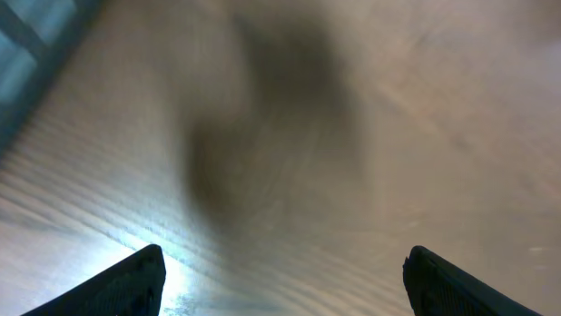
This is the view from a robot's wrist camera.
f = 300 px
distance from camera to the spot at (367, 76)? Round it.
About 24 cm.
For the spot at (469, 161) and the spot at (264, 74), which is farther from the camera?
My answer is the spot at (469, 161).
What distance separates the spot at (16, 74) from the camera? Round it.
It's 17 cm away.
